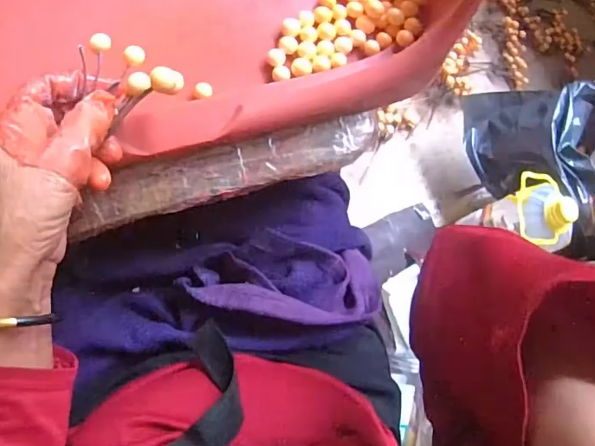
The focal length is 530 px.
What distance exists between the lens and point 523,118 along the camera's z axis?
28.90 inches

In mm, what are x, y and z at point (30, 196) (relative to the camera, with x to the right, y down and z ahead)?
(-136, -17, 251)

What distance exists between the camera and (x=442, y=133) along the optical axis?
2.995 ft

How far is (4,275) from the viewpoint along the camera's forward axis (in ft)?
0.82

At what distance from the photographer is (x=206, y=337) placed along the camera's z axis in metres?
0.36

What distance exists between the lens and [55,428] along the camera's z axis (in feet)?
0.97

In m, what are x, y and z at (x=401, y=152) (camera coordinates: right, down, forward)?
(0.180, -0.123, 0.896)

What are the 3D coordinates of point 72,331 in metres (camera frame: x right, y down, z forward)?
(-0.197, 0.093, 0.433)

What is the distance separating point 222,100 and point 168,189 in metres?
0.07

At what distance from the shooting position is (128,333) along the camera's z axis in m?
0.43

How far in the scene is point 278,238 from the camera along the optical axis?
1.351 ft

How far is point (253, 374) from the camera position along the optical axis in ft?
1.23

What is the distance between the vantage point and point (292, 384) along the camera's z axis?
0.38m
